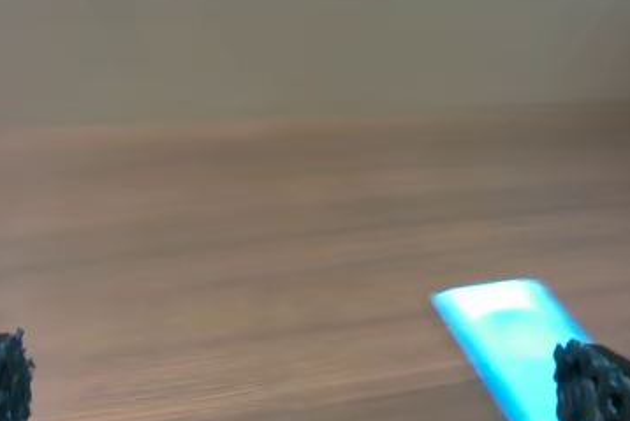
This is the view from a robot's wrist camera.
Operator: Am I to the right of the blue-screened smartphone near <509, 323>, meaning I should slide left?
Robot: No.
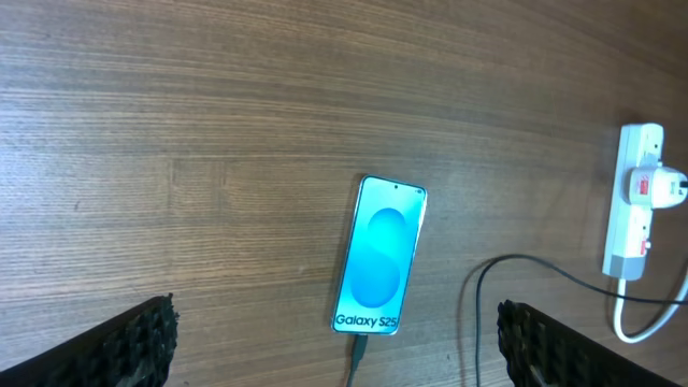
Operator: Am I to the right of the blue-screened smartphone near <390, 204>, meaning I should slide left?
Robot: No.
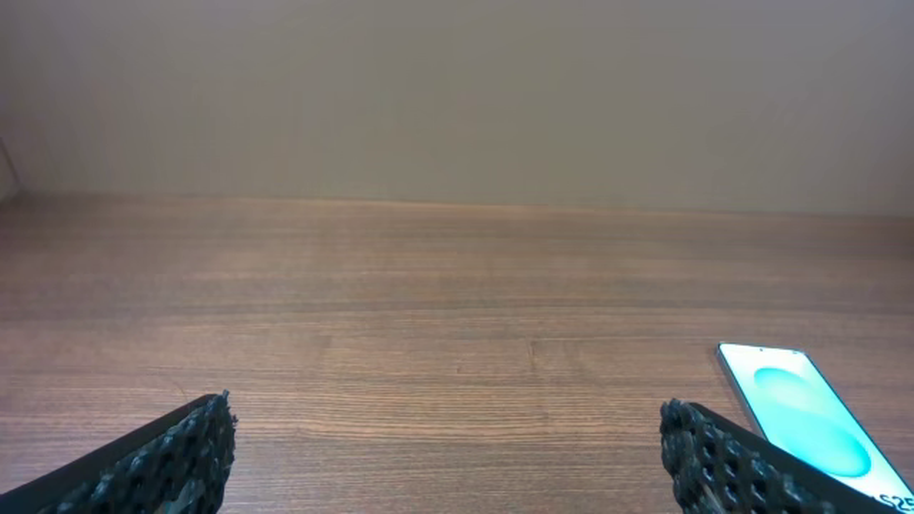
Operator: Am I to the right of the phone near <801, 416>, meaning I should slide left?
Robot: No.
